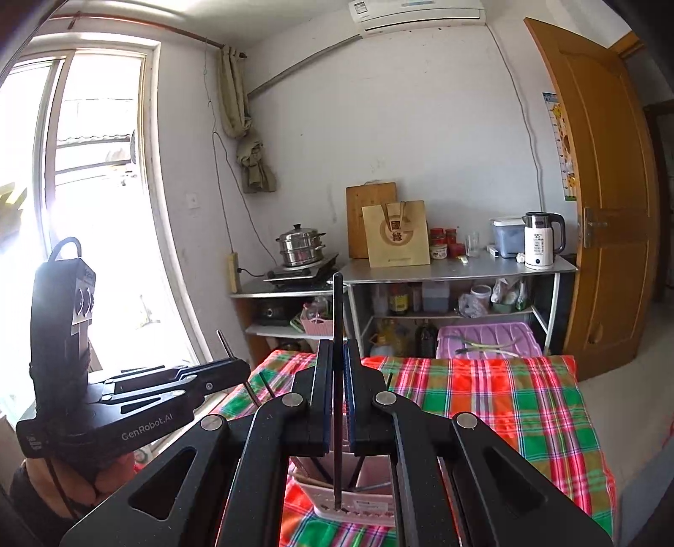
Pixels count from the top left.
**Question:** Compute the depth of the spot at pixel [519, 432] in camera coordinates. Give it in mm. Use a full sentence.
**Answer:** The spot at pixel [519, 432] appears at a camera distance of 289 mm.

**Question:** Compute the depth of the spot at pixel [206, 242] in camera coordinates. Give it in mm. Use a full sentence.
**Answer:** The spot at pixel [206, 242] appears at a camera distance of 1328 mm.

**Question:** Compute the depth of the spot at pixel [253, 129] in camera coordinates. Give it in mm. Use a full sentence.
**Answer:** The spot at pixel [253, 129] appears at a camera distance of 1574 mm.

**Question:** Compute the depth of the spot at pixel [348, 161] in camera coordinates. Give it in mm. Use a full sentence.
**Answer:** The spot at pixel [348, 161] appears at a camera distance of 1497 mm.

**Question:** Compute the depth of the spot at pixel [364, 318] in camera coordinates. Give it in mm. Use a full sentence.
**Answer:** The spot at pixel [364, 318] appears at a camera distance of 1387 mm.

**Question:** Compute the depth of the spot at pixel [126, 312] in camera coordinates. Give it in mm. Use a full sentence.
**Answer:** The spot at pixel [126, 312] appears at a camera distance of 2828 mm.

